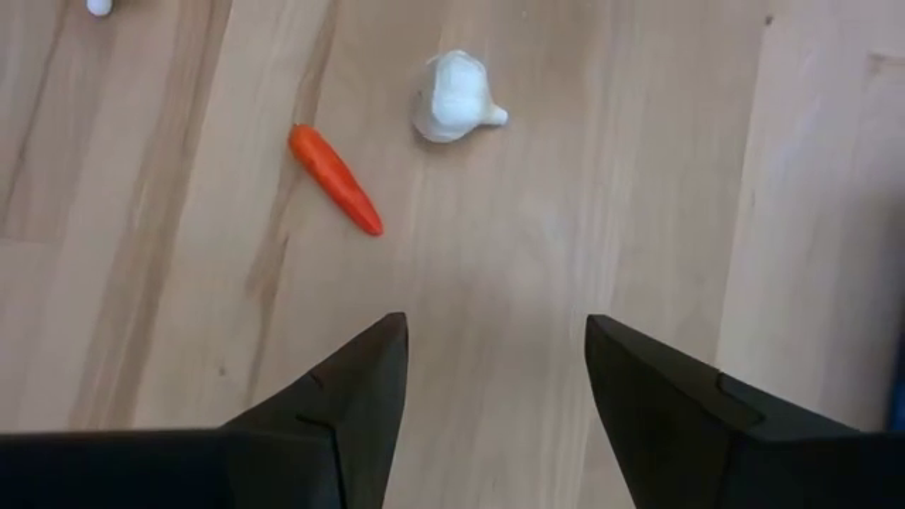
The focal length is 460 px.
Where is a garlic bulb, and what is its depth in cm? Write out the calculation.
Pixel: (457, 108)
Endpoints: (440, 56), (464, 132)
Size in the image = sqrt((464 - 440)^2 + (132 - 56)^2) = 80 px
Actual size ≈ 3.0 cm
Distance from the camera = focal length * actual size / size in the image = 460 * 3.0 / 80 = 17.2 cm
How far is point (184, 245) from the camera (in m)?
0.193
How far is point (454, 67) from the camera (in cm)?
17.0
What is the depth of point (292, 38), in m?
0.200
